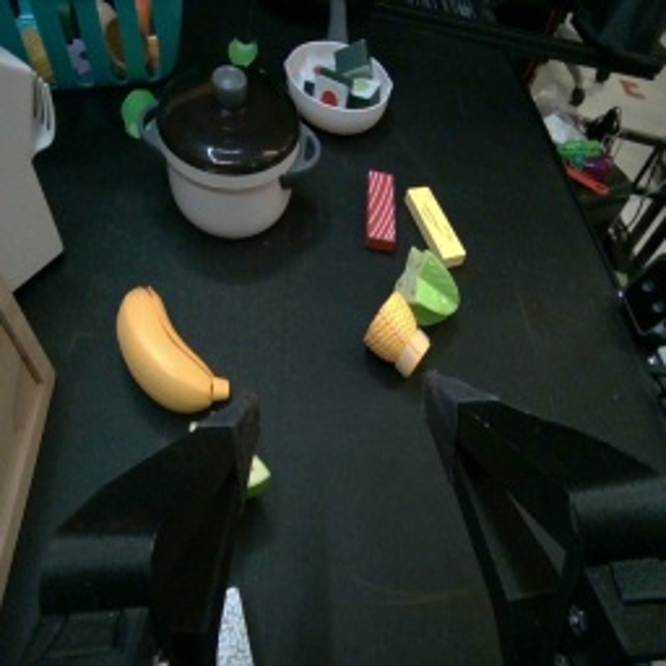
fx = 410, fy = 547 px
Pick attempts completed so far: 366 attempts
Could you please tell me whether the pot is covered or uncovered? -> The pot is covered with its lid.
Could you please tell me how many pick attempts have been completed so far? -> So far, 366 pick attempts have been completed.
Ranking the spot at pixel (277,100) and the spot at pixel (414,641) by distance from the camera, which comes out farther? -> the spot at pixel (277,100)
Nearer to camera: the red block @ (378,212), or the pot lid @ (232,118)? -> the pot lid
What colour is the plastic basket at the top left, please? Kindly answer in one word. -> Teal
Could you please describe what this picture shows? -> A robot gripper is poised over a dark tabletop scattered with toy food, coloured blocks and toy cookware.
